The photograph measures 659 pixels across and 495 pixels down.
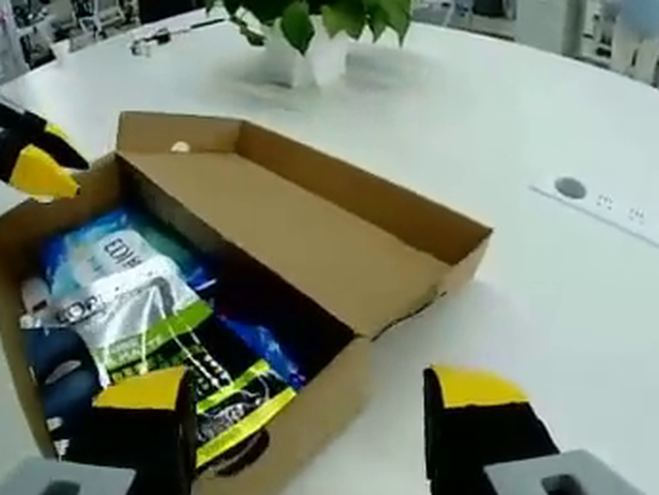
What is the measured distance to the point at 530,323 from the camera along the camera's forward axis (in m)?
0.276

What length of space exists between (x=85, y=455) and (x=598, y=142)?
618 millimetres

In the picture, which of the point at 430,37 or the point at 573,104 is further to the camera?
the point at 430,37

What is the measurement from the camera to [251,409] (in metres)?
0.177

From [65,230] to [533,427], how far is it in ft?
1.247

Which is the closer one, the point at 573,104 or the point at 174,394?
the point at 174,394

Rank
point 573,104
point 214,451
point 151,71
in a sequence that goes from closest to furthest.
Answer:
point 214,451, point 573,104, point 151,71

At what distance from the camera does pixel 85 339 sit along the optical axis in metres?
0.204

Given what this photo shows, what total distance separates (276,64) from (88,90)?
1.629ft

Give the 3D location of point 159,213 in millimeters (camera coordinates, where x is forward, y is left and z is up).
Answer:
(306, 138, 26)

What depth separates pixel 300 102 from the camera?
59.1 cm

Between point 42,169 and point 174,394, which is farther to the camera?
point 42,169

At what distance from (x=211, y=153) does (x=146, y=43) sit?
78.3cm

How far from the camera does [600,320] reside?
26.8cm

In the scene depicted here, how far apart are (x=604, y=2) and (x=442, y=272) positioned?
2.683 meters

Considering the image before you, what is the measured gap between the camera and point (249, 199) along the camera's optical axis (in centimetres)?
32.6

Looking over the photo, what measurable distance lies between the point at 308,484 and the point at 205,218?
178 mm

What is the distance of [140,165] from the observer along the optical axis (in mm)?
309

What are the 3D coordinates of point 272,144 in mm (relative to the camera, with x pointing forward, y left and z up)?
(408, 60, 107)

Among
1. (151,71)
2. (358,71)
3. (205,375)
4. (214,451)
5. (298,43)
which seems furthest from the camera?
(151,71)

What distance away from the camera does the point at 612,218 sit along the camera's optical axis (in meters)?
0.351

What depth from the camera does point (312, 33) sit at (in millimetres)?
482

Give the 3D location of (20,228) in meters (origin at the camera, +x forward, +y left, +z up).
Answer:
(0.279, 0.271, 0.008)
